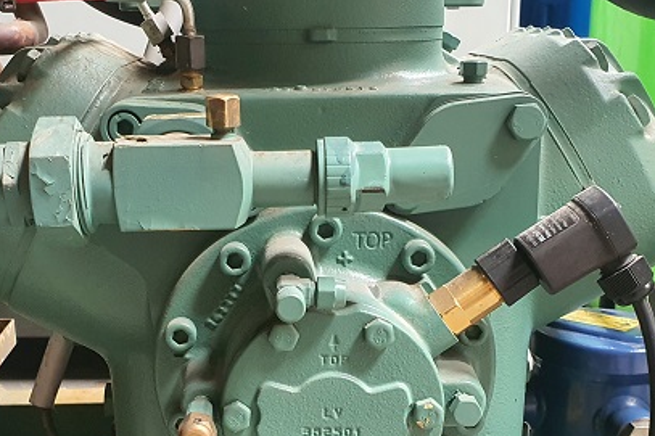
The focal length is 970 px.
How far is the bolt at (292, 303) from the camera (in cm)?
46.7
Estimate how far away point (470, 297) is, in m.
0.472
